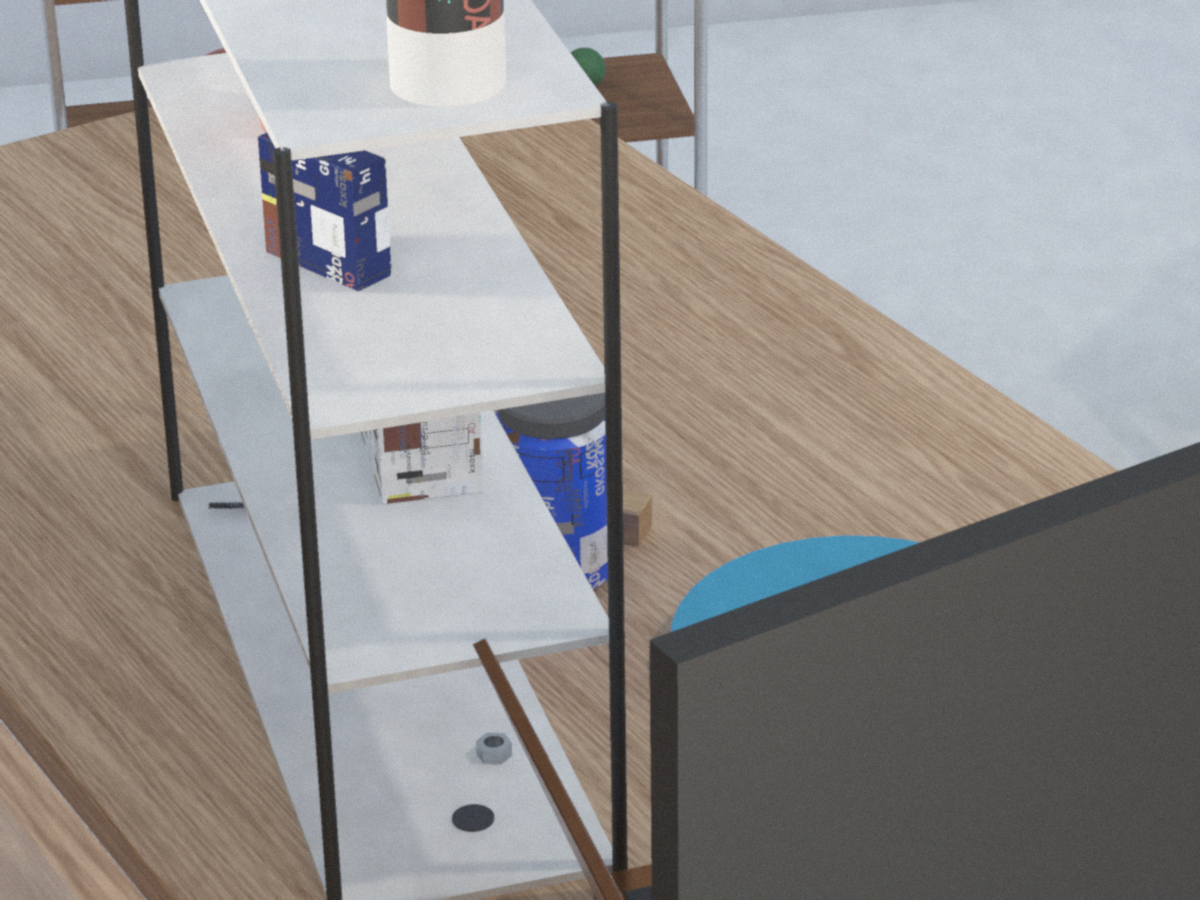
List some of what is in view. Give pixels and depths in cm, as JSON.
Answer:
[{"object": "coin", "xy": [473, 818], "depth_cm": 195.4}]

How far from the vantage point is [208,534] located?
223.9 centimetres

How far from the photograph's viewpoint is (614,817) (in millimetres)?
1897

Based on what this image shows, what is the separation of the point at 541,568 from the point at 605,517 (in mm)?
265

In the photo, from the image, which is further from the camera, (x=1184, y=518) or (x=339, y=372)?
(x=339, y=372)

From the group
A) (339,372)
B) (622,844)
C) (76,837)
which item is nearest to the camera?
(76,837)

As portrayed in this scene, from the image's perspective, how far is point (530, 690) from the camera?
81.57 inches

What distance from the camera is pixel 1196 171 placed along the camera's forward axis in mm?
4163

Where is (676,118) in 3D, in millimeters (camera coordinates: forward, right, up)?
(3017, 70, 305)

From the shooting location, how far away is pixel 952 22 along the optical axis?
4.59 metres

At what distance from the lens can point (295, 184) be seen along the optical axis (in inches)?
72.73

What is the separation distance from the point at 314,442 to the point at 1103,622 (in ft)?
2.51

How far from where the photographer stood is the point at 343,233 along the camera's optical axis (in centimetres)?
183.5

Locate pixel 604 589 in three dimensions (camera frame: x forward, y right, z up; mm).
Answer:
(2183, 3, -93)

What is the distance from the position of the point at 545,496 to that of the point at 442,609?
28.0 cm

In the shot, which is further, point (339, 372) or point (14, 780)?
point (339, 372)

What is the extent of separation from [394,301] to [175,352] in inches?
26.40

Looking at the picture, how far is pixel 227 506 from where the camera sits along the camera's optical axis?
7.418 feet
